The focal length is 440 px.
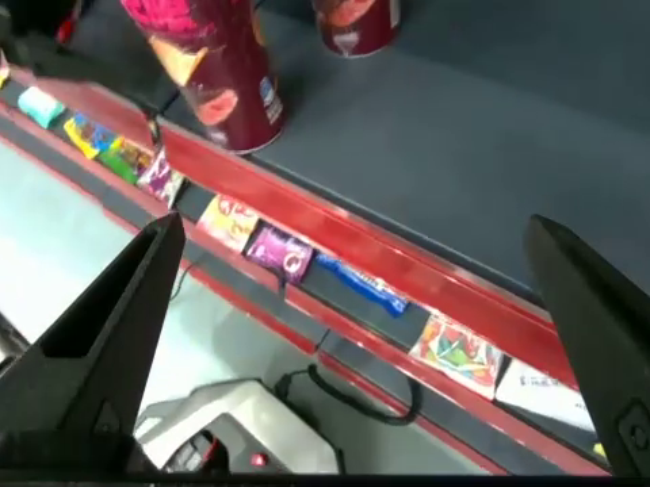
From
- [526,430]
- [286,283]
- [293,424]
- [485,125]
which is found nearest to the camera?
[485,125]

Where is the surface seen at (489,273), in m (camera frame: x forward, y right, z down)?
(0.262, 0.096, 0.018)

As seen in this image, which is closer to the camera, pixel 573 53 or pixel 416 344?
pixel 573 53

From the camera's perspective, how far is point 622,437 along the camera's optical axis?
0.085 m

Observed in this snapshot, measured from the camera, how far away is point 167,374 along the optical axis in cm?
124.3

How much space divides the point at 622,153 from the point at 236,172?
0.853ft

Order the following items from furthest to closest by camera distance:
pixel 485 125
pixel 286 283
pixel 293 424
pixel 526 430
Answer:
pixel 293 424, pixel 286 283, pixel 526 430, pixel 485 125

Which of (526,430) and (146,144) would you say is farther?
(526,430)

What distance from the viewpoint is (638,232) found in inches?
10.20

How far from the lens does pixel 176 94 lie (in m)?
0.377

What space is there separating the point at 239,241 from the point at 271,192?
0.463m

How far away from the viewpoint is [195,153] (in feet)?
1.168

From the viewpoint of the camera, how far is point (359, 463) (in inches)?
40.77

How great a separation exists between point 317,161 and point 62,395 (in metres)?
0.265

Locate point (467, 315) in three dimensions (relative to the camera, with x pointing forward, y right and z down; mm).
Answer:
(282, 90, 46)

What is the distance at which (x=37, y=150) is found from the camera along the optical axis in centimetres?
150.2

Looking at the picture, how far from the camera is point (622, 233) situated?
0.260 meters

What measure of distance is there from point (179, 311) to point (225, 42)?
1.167 meters

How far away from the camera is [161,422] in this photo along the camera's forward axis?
3.178ft

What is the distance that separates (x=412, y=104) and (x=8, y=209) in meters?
1.711

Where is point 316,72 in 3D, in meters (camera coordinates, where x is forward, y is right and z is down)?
(0.358, -0.007, -0.137)

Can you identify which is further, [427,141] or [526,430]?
[526,430]

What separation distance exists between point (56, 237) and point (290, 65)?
1424mm
